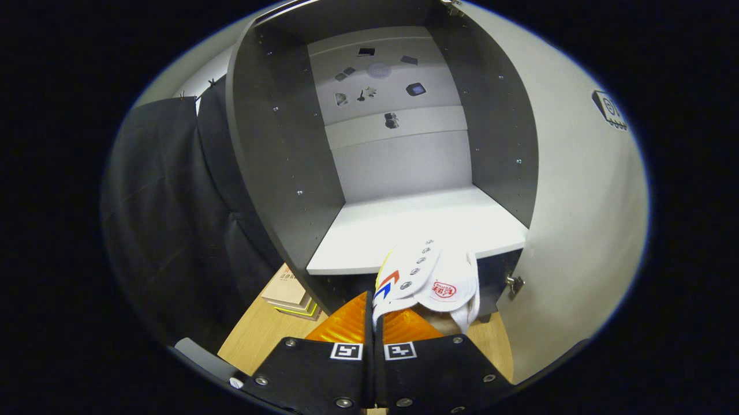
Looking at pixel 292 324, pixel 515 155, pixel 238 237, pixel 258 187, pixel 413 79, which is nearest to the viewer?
pixel 258 187

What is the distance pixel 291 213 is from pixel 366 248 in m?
0.118

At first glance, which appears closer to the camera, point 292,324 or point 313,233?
point 313,233

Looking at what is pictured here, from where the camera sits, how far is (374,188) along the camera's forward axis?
44.3cm

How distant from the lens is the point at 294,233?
229 mm

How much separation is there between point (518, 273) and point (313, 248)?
1.015 feet

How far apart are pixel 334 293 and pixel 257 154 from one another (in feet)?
0.913

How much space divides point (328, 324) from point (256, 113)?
257mm

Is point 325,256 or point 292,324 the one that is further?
point 292,324

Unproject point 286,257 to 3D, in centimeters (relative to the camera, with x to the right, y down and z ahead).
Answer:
(-10.8, 6.0, 21.0)

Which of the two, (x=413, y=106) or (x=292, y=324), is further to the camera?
(x=292, y=324)

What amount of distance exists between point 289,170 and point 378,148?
22.4cm

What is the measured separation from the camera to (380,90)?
331mm

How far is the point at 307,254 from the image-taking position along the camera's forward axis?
250 mm

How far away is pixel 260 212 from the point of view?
0.178 meters

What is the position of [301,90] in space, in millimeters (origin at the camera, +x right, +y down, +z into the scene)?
(-142, -280, 269)

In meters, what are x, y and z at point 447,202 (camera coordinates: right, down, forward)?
(0.143, -0.028, 0.352)

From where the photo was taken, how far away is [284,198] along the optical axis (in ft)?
0.726

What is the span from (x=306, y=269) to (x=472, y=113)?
439 mm

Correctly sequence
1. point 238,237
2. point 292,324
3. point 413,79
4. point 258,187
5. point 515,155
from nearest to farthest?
point 258,187
point 515,155
point 413,79
point 292,324
point 238,237

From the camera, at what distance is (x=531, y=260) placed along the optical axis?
0.171 m

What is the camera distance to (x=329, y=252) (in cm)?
26.9

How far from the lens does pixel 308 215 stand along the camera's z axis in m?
0.273
